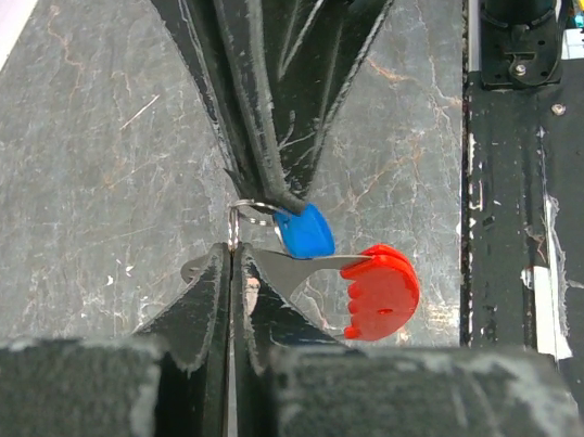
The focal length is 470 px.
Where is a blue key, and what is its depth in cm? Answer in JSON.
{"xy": [303, 228], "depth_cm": 15.4}
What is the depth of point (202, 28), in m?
0.124
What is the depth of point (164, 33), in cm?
68.3
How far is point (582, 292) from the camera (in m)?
0.362
